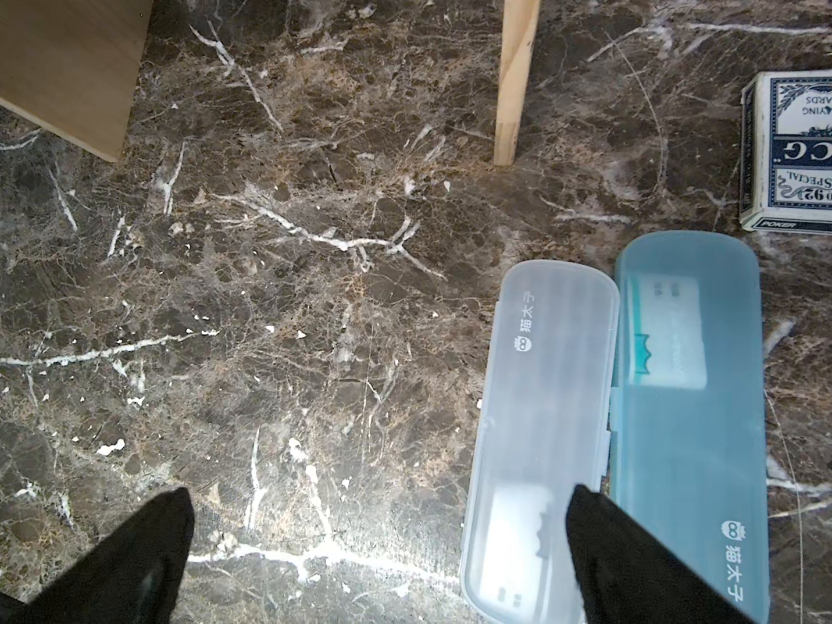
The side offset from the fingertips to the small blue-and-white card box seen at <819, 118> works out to 271 millimetres to the right.
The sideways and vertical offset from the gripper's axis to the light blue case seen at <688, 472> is 184 millimetres to the right and 107 millimetres down.
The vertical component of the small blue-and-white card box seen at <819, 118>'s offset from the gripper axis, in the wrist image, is 66 millimetres up.
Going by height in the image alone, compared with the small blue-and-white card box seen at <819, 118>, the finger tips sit lower.
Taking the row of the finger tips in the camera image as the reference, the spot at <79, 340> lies above it.
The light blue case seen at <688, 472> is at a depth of 231 millimetres.
